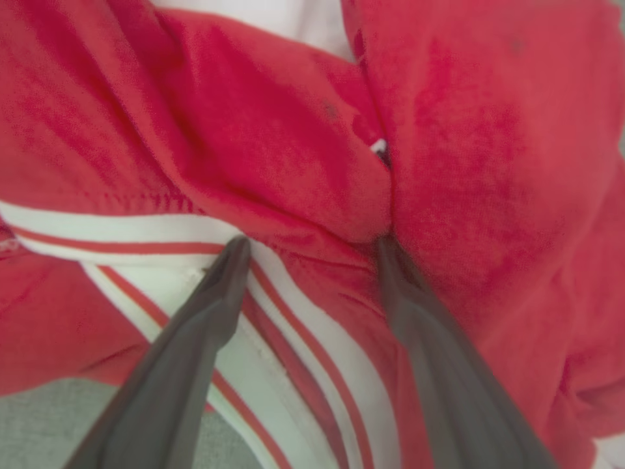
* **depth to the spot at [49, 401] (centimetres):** 10
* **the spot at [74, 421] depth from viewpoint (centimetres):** 10
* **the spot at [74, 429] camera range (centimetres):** 10
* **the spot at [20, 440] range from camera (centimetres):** 11
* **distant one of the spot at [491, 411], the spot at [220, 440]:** spot at [220, 440]
